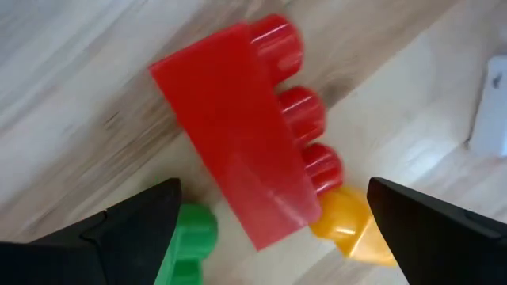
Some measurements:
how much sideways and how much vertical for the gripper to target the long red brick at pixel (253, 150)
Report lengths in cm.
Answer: Needs 1.1 centimetres left and 1.7 centimetres up to point at the long red brick at pixel (253, 150).
